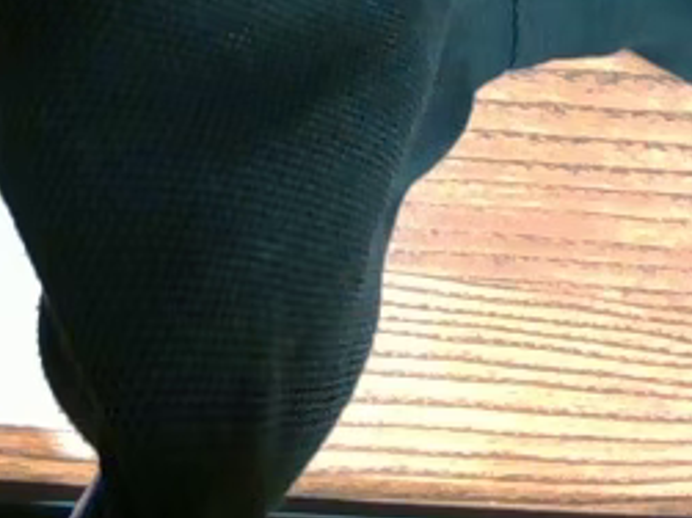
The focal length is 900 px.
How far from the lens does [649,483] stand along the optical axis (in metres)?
0.317

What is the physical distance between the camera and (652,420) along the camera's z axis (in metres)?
0.296

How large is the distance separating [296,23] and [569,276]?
12.8 centimetres

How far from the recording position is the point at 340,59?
14.6 centimetres

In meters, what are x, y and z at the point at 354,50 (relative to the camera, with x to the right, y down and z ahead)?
(0.001, -0.034, 0.148)

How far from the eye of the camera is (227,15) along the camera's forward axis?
0.137 m

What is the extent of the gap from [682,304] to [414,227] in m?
0.089

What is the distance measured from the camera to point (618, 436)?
0.972ft

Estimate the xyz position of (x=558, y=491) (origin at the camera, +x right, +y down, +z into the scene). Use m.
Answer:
(0.064, 0.073, 0.306)

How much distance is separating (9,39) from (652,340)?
0.672 feet

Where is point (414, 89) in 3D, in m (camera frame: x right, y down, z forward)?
(0.011, -0.029, 0.156)

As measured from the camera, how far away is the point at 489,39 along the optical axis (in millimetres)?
183

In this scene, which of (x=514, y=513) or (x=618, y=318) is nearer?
(x=618, y=318)

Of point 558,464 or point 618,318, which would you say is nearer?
point 618,318

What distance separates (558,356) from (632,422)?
0.151 feet

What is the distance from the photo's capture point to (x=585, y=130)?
0.714 feet

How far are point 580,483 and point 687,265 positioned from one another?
86 millimetres

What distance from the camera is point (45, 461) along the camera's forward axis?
23.0 cm

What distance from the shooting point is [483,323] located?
0.247 metres
